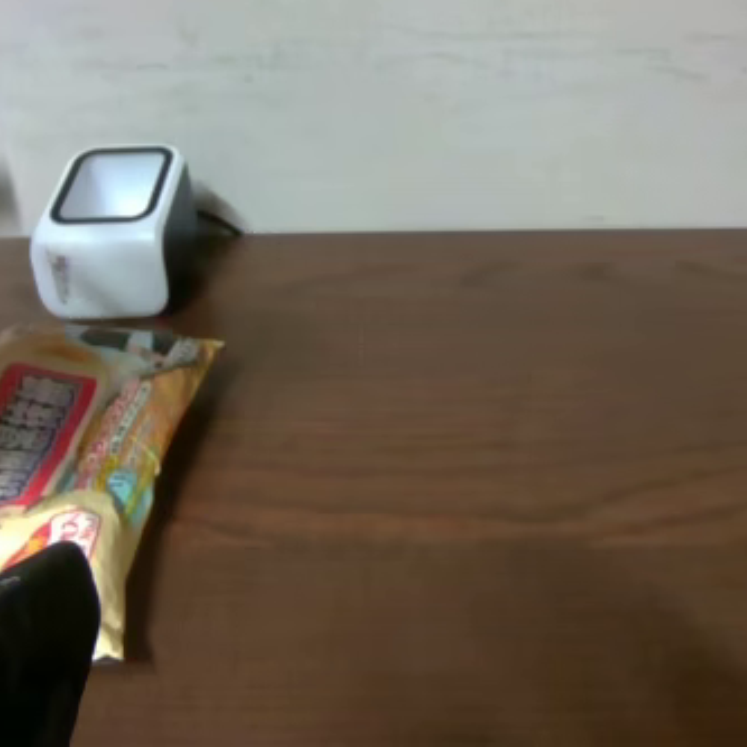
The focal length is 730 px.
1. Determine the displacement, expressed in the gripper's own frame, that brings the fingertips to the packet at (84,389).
17.4 centimetres to the left, 9.0 centimetres down, 22.5 centimetres forward.
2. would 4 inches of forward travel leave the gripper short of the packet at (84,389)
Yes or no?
Yes.
